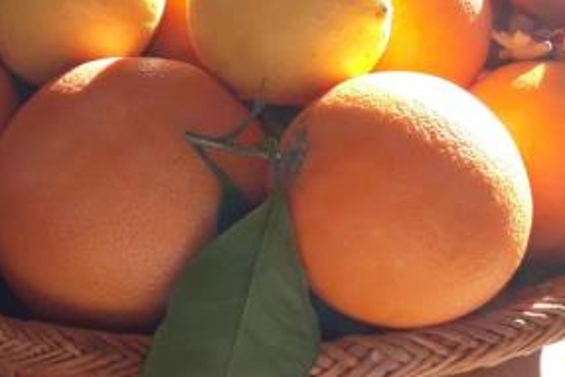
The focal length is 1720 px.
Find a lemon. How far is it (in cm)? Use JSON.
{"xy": [289, 12], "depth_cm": 59.7}
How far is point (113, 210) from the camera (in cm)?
57.5
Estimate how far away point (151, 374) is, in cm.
55.4
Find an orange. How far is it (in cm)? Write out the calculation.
Position in the image: (111, 188)
Opposite edges: (26, 302), (200, 70)
Size in pixels = √((200 - 26)² + (302 - 70)²) = 290 px
True size ≈ 9.8 cm
Distance from the camera = focal length × true size / size in pixels = 1720 × 9.8 / 290 = 58.1 cm
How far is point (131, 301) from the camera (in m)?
0.58
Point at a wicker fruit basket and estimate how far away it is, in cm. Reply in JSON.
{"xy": [117, 358], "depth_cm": 56.5}
